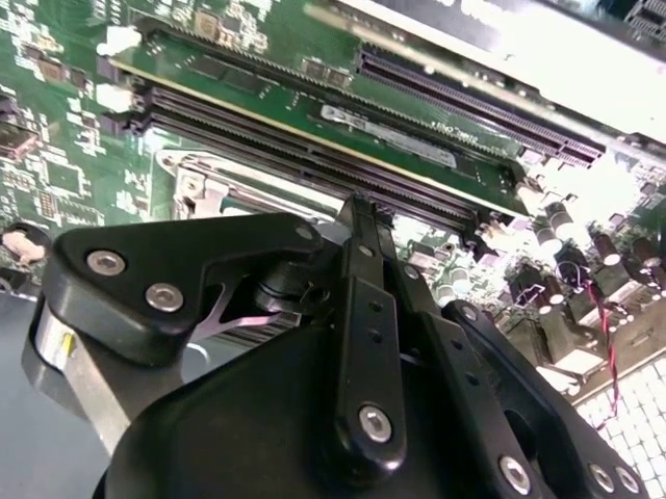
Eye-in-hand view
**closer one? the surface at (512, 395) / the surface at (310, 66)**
The surface at (512, 395).

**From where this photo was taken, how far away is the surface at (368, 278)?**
105 millimeters.

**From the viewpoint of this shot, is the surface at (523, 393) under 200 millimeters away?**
Yes.

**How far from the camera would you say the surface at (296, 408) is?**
67 millimeters.

